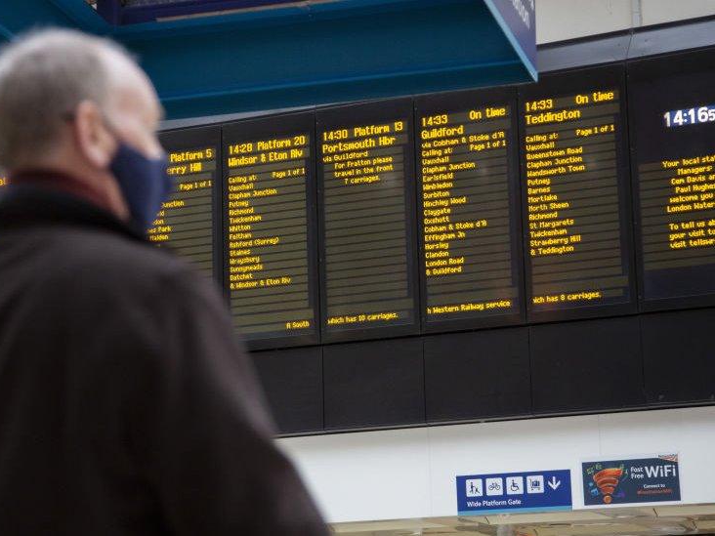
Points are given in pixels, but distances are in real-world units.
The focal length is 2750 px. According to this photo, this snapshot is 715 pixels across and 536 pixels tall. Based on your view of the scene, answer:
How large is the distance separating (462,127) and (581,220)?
4.04 ft

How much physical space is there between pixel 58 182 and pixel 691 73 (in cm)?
1483

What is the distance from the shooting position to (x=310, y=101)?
9803mm

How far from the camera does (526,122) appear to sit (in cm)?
1773

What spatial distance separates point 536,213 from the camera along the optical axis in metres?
17.4

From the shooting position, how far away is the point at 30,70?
2.56 meters

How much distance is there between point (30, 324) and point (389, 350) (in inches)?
616

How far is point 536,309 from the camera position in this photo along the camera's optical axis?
56.9ft

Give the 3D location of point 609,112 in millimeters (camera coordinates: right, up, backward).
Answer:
(1595, 981, -17396)

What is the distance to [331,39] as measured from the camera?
374 inches

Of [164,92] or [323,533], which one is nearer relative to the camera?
[323,533]

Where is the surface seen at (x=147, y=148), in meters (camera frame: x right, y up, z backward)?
(-0.20, 0.11, -2.64)

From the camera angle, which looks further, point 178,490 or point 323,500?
point 323,500

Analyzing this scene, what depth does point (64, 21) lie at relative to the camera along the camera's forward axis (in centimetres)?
922

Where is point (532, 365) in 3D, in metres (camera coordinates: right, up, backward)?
(1.11, -0.62, -17.47)

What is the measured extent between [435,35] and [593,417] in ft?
27.7

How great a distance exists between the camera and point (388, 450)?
1833 centimetres

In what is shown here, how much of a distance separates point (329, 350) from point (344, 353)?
11 cm

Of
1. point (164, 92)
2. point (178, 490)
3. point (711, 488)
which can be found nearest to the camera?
point (178, 490)

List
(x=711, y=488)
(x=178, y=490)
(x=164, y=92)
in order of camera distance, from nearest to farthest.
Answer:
1. (x=178, y=490)
2. (x=164, y=92)
3. (x=711, y=488)

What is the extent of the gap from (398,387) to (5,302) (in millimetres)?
15615

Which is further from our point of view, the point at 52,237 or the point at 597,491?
the point at 597,491

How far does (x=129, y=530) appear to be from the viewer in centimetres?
231
